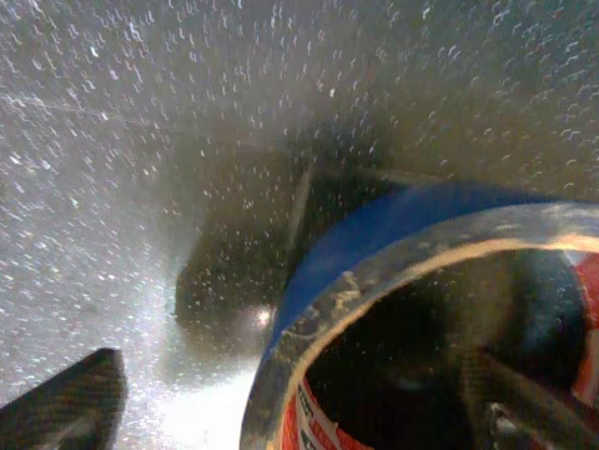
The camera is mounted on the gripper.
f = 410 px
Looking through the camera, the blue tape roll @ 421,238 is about 6.1 centimeters away.
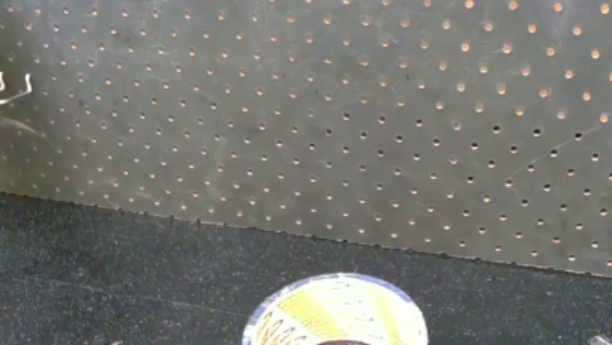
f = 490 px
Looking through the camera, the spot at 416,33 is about 31.1 centimeters away.
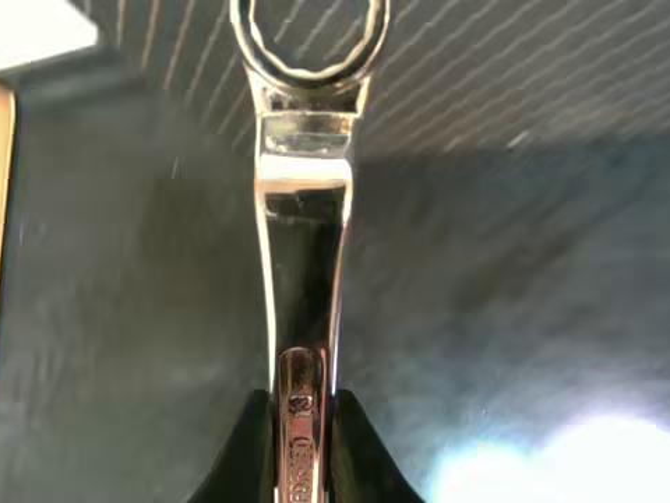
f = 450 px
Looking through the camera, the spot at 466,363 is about 37.4 centimeters away.
